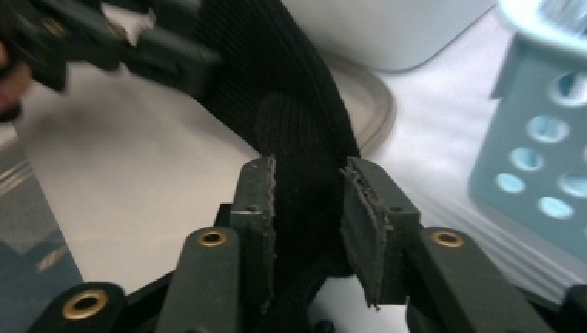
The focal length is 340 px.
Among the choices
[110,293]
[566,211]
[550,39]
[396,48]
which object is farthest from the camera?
[396,48]

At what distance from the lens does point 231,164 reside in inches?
6.89

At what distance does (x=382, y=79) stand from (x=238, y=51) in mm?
89

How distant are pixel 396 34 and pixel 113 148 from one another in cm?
17.1

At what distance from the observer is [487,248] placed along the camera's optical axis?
134 millimetres

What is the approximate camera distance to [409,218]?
7.5 cm

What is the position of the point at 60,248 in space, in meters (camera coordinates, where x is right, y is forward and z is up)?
(-0.114, 0.158, -0.040)

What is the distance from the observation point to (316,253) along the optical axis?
0.113m

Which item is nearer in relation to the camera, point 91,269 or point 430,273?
point 430,273

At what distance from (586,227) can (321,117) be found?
9.3 cm

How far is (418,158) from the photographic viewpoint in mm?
162

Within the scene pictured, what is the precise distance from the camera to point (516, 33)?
0.084 meters

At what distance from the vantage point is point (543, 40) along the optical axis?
3.18 inches

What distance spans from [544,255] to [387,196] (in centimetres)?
9.0

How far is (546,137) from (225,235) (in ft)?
0.317

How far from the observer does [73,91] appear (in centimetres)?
23.2

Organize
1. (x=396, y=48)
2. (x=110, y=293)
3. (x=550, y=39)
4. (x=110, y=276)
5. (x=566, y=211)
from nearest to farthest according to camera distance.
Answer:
(x=110, y=293)
(x=550, y=39)
(x=566, y=211)
(x=110, y=276)
(x=396, y=48)

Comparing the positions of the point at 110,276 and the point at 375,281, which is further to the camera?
the point at 110,276

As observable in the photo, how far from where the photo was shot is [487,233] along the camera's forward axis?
13.7cm

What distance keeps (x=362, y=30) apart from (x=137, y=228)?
0.155 metres

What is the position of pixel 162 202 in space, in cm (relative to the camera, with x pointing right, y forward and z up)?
(-6.6, 16.6, -1.8)

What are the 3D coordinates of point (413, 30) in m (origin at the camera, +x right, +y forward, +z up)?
(0.061, 0.172, 0.069)

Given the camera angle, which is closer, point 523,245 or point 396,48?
point 523,245
